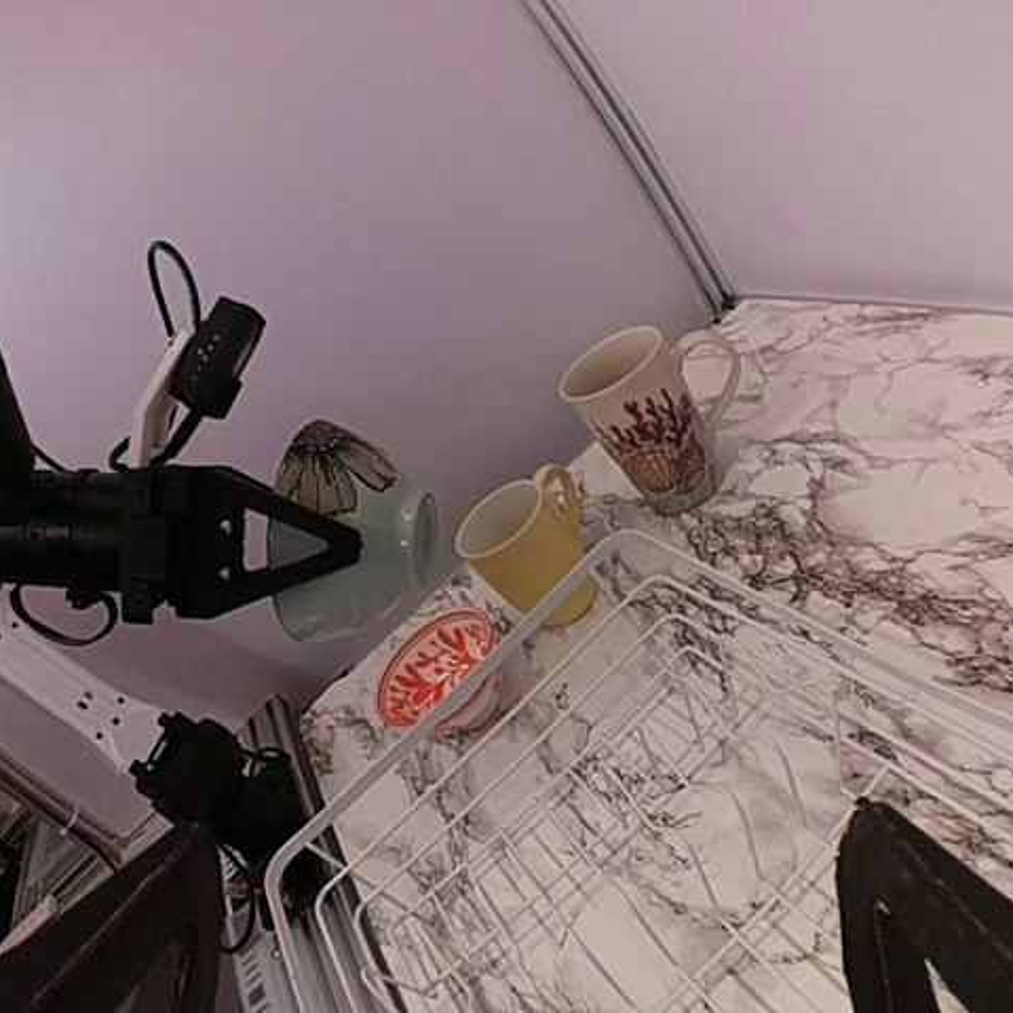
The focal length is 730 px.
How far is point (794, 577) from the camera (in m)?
0.475
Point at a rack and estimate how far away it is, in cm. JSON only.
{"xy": [623, 845], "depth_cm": 39.7}
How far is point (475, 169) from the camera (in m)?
0.734
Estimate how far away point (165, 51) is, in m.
0.563
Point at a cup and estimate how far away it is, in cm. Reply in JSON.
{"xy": [627, 391], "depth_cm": 52.8}
